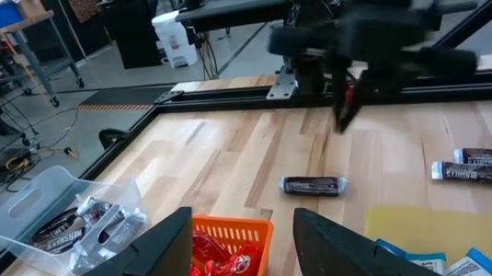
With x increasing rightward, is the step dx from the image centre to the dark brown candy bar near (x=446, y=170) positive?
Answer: yes
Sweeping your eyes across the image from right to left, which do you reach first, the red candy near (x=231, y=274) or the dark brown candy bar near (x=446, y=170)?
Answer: the dark brown candy bar
